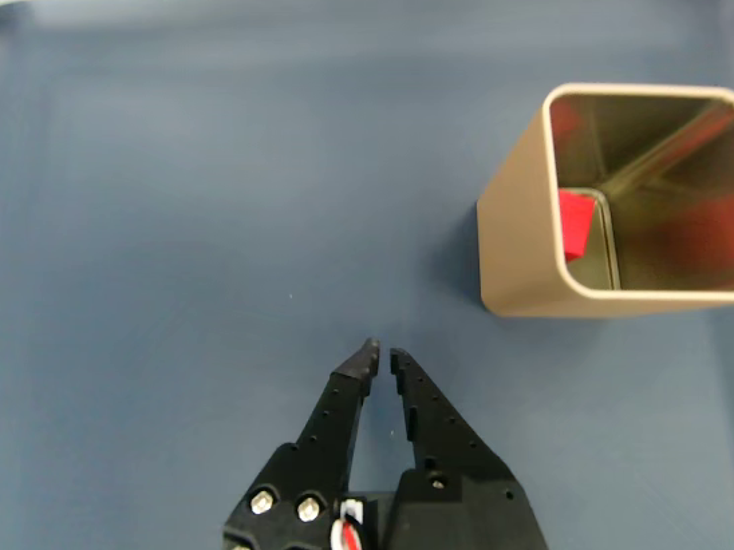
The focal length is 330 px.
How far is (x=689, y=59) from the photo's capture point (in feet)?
0.686

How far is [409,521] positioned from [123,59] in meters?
0.313

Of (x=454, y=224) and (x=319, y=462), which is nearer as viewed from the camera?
(x=319, y=462)

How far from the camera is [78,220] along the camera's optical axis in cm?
20.8

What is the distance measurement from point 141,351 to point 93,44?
221 millimetres

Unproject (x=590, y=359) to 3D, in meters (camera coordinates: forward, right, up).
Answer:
(0.179, 0.121, -0.046)

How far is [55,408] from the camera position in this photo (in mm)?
186

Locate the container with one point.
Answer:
[517,245]

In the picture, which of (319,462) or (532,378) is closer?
(319,462)

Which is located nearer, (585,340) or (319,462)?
(319,462)

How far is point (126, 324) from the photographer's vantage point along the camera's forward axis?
194 millimetres

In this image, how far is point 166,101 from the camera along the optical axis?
0.221 m

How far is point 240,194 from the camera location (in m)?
0.206

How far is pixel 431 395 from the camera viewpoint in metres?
0.112

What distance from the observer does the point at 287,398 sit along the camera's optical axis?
182 millimetres

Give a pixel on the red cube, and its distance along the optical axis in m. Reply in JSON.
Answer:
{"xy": [575, 221], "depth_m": 0.154}

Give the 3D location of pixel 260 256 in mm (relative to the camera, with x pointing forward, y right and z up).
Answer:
(198, -64, 11)

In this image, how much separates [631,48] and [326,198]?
0.221 meters

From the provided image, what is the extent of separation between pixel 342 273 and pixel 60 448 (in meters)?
0.185
